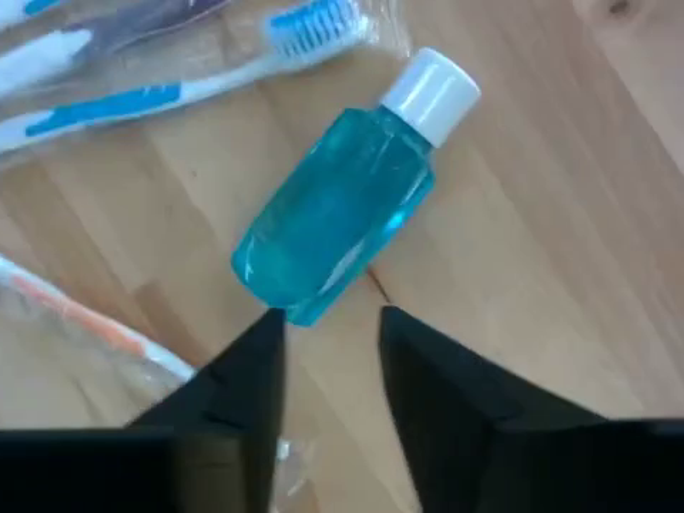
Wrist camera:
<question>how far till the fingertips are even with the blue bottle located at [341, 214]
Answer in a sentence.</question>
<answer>The remaining forward travel before the fingers are even with the blue bottle located at [341, 214] is 3.9 cm.</answer>
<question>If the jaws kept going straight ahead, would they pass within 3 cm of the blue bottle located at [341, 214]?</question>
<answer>yes</answer>
